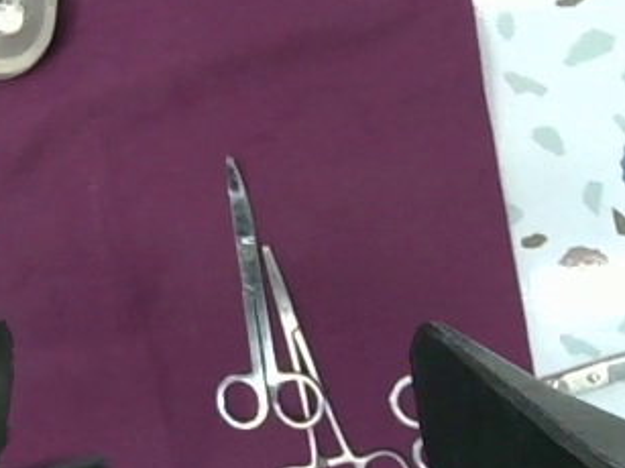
Could you tell me how far apart point [21, 37] and point [247, 86] really are? -> 12.0 centimeters.
If I'm looking through this camera, how far away is point [239, 410]? -> 40.5 centimeters.
is point [239, 137] further away than 66 centimeters from cam
Reply YES or NO. -> NO.
